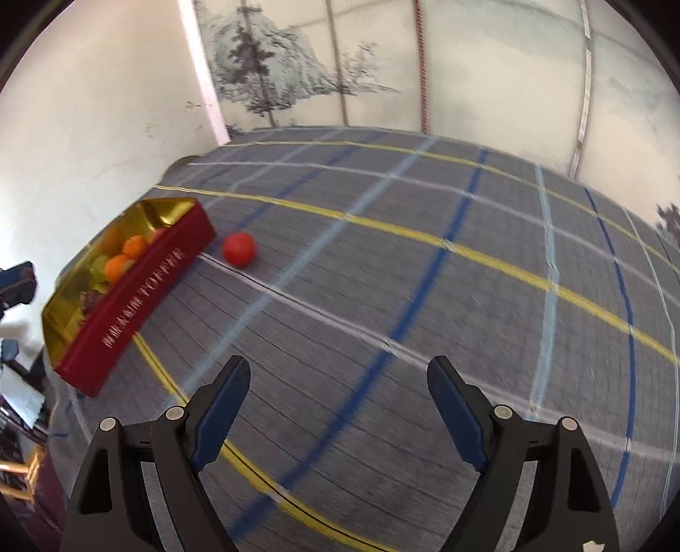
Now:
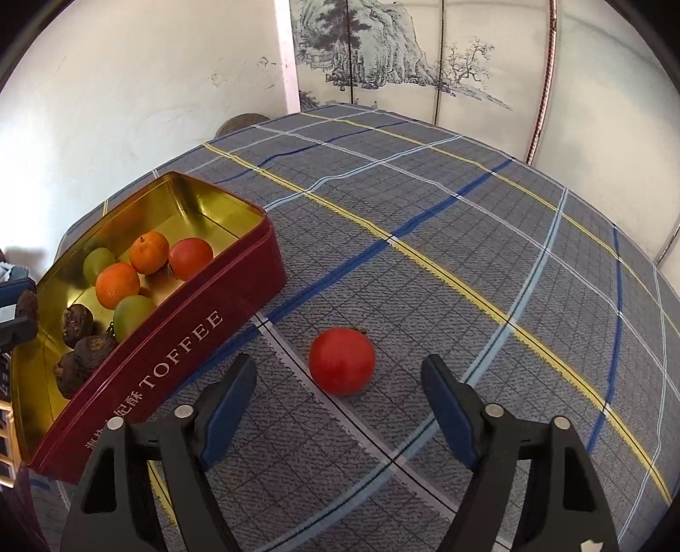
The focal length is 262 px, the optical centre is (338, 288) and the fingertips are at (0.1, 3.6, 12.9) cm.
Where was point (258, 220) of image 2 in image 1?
[195, 206]
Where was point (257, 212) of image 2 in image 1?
[195, 202]
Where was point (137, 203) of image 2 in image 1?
[120, 224]
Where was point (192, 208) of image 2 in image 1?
[157, 223]
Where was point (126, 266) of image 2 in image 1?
[123, 255]
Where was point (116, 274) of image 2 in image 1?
[117, 260]
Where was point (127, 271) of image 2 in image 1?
[124, 257]
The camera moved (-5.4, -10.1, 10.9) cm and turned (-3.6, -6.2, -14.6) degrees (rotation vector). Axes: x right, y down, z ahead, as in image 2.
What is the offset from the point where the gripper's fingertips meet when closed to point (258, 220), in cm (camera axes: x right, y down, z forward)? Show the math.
Match in image 1: (195, 206)
Lens distortion: too large to triangulate
Depth ≈ 14.9 cm
Right of the camera ≈ -4.8 cm
Down from the camera ≈ -4.1 cm
Offset = (right, down, depth) − fingertips = (-4.8, -4.1, 14.9) − (0.1, 3.6, 12.9) = (-4.9, -7.7, 2.0) cm
Is that point where the fingertips would close? no
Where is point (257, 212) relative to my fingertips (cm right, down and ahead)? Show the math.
Match in image 1: (195, 202)
Lens distortion: too large to triangulate
Depth ≈ 14.2 cm
Right of the camera ≈ -4.7 cm
Down from the camera ≈ -4.4 cm
Offset = (right, down, depth) − fingertips = (-4.7, -4.4, 14.2) − (0.1, 3.6, 12.9) = (-4.8, -8.0, 1.3) cm
Is that point where the fingertips would close? no
